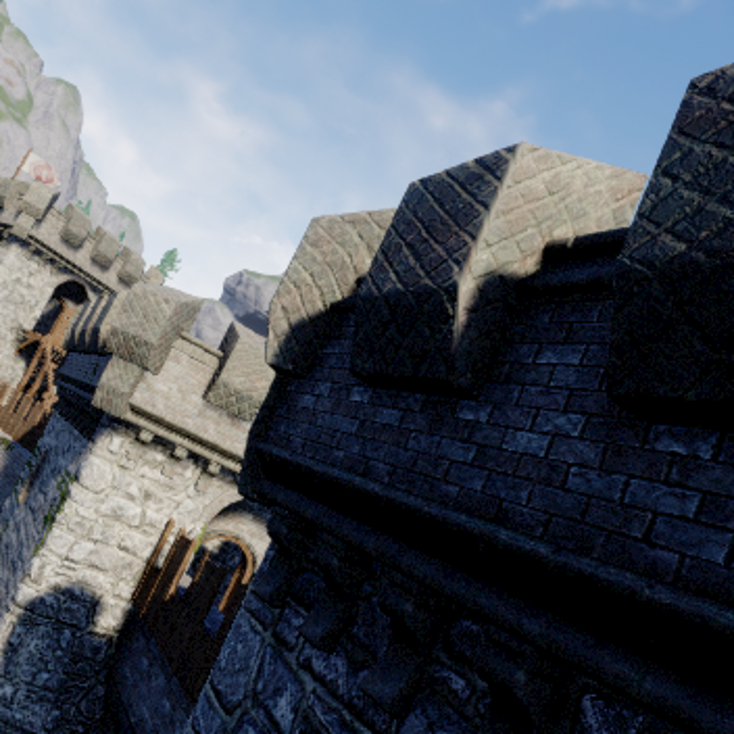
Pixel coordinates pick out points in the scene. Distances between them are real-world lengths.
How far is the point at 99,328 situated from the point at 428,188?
1402cm

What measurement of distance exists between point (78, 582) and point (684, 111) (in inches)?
630

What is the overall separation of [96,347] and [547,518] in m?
15.9

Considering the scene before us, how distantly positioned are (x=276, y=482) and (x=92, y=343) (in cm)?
1329

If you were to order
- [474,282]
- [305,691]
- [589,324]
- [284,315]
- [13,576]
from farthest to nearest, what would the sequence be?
[13,576] > [284,315] > [305,691] > [474,282] > [589,324]

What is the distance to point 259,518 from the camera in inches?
737

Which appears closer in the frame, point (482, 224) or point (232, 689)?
point (482, 224)

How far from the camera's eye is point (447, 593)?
13.9 feet

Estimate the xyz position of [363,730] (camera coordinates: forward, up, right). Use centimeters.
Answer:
(480, -257, -6)

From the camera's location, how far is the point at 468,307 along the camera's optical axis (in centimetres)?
469

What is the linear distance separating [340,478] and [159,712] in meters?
10.2

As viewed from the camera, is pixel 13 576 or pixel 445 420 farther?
pixel 13 576

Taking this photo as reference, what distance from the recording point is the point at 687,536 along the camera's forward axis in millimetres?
3245

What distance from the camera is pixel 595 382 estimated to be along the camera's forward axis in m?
4.06

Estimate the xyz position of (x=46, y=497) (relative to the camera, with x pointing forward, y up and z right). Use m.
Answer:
(17.34, -3.60, -8.85)

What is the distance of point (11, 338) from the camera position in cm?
3696

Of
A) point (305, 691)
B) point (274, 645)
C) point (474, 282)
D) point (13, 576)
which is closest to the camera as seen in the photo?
point (474, 282)

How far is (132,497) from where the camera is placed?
16096 millimetres

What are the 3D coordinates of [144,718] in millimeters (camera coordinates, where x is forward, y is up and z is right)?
(13213, -7169, -4577)

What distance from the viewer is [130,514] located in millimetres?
16081

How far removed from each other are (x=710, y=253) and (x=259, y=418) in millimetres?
4935

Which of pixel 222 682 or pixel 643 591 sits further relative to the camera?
pixel 222 682

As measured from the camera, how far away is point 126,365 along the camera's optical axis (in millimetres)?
15518
